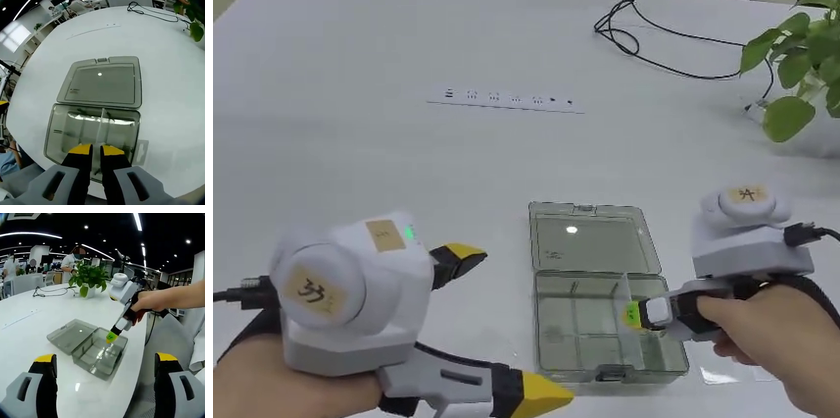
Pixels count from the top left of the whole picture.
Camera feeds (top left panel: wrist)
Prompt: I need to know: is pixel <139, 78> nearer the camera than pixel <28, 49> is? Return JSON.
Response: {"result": true}

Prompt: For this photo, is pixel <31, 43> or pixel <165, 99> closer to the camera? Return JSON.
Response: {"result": "pixel <165, 99>"}

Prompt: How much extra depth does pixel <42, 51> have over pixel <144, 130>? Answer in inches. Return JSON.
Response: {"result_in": 12}

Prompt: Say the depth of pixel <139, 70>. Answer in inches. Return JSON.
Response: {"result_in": 6}

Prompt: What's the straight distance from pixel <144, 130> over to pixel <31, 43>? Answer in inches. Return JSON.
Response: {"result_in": 199}

